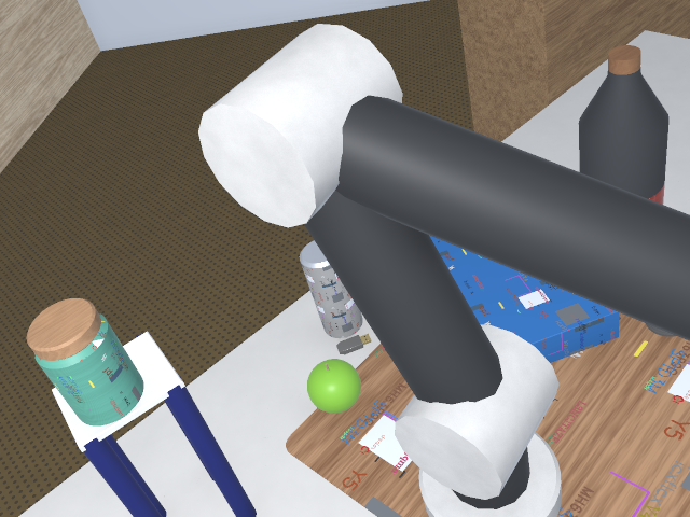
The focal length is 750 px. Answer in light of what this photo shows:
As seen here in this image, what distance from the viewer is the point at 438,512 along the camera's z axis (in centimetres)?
72.8

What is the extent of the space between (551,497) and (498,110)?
1.425 metres

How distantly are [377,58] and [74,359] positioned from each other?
0.328 metres

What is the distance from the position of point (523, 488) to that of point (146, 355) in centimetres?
37.9

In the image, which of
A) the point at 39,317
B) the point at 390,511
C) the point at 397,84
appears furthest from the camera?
the point at 390,511

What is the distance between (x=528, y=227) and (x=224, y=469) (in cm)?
40.9

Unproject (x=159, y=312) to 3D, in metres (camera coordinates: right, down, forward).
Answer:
(-0.632, 0.185, 2.522)

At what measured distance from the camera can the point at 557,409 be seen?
82.5 cm

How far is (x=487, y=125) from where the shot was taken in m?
2.051

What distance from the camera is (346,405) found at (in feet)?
2.818

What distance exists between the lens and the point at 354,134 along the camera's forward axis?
0.514 m

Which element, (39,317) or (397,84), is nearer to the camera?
(397,84)

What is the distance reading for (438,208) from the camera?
1.696 ft

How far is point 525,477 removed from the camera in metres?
0.715

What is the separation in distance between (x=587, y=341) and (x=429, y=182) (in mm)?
444

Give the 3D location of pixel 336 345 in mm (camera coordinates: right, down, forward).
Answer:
(-10, 111, 959)

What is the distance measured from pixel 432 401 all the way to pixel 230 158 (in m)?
0.267

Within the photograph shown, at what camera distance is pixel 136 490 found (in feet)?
2.259

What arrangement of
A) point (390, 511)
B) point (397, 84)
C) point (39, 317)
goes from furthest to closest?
point (390, 511)
point (39, 317)
point (397, 84)

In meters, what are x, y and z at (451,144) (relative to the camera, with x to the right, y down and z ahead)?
(0.072, -0.078, 0.514)

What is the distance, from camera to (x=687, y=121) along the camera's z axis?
3.786ft
